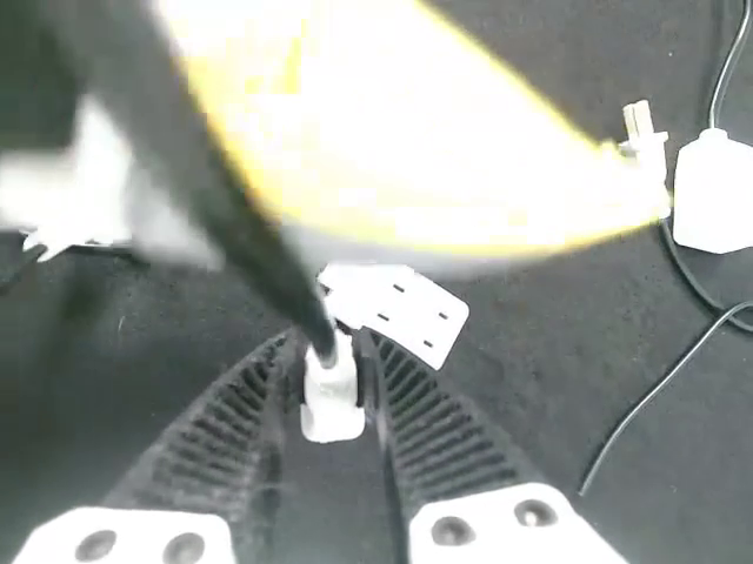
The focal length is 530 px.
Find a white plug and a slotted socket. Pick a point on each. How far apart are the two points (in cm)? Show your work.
White plug: pixel (331, 405), depth ~ 12.4 cm
Slotted socket: pixel (394, 308), depth ~ 21.2 cm
Difference in the image plane ~ 2.5 cm
Depth difference = 21.2 - 12.4 = 8.8 cm
Total distance = sqrt(difference in the image plane**2 + depth difference**2) = sqrt(2.5**2 + 8.8**2) = 9.1 cm
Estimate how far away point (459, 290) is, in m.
0.224
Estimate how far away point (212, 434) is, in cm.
9.4
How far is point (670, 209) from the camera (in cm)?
25.2
